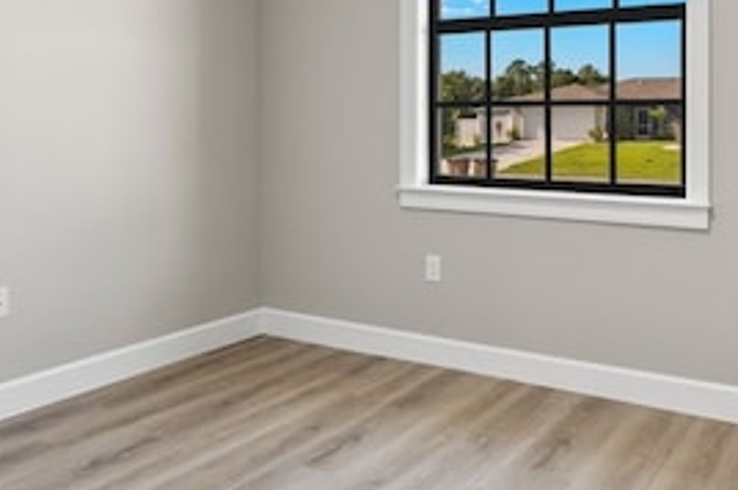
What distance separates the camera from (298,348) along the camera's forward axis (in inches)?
159

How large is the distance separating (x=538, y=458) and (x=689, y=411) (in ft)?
2.35

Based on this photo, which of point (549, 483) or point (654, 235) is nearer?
point (549, 483)

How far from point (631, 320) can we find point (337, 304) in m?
1.51

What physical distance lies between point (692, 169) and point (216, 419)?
6.65 ft

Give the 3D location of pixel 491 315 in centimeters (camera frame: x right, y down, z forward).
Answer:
(56, 30, 352)

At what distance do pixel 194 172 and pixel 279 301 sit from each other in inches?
32.3

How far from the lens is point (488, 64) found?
3534 millimetres

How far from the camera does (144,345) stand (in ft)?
12.3

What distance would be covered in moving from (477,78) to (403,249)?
877 millimetres

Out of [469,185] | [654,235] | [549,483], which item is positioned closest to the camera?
[549,483]

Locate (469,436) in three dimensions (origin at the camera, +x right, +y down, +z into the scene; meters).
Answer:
(0.38, 0.66, 2.90)

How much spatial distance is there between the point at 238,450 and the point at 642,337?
5.13 ft

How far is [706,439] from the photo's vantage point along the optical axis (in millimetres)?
2770

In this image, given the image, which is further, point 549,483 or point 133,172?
point 133,172

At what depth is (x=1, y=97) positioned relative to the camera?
3.09 meters

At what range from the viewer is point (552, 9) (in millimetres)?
3272

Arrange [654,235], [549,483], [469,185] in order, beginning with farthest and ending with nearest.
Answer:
[469,185] → [654,235] → [549,483]

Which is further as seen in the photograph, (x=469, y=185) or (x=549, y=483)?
(x=469, y=185)

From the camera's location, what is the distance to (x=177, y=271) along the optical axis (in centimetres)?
388

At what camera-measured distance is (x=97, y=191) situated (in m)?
3.49

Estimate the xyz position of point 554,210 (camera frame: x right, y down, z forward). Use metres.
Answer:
(0.80, -0.15, 3.26)

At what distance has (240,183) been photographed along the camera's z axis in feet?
13.6
